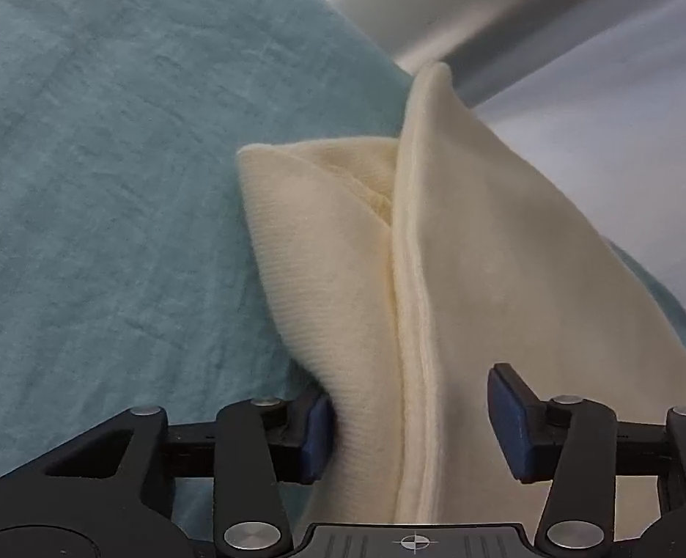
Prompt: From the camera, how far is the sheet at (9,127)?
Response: approx. 124 mm

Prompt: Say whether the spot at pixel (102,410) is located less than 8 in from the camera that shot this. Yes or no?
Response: yes

